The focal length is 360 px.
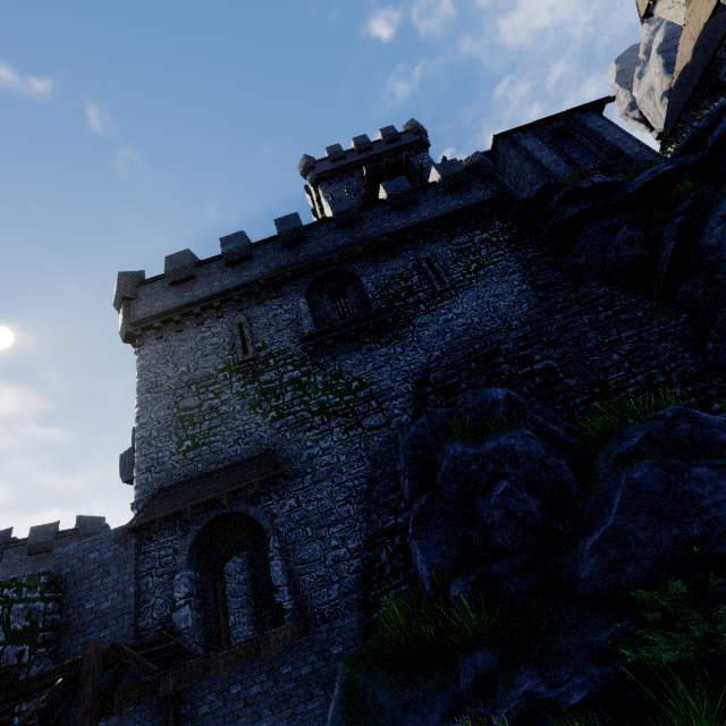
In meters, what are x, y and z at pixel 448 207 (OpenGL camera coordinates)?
(4.35, 7.92, -18.44)

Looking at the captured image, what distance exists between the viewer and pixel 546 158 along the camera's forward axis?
63.5ft

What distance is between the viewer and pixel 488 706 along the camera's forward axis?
539 centimetres

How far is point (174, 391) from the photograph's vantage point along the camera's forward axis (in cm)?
1568

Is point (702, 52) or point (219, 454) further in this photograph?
point (702, 52)

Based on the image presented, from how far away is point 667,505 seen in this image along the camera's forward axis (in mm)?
6453

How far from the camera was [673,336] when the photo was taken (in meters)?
12.8

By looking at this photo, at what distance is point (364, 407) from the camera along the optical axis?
1403cm

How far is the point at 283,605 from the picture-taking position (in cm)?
1094

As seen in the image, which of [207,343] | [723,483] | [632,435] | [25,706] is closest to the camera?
[723,483]

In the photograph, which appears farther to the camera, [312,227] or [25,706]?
[312,227]

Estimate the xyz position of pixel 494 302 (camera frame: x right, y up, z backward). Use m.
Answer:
(5.63, 2.61, -15.61)

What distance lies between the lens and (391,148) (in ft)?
102

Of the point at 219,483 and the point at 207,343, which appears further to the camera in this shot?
the point at 207,343

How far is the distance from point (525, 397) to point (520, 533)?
191 inches

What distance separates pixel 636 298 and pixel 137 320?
71.2ft

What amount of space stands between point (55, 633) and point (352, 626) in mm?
9491

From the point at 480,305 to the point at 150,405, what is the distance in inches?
582

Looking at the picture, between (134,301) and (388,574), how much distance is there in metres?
17.2

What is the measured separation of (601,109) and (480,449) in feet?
78.4

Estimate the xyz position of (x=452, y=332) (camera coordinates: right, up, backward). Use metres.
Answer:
(3.72, 1.25, -15.15)

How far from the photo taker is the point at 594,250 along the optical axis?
1525 cm

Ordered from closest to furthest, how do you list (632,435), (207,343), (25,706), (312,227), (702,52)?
(632,435), (25,706), (207,343), (312,227), (702,52)
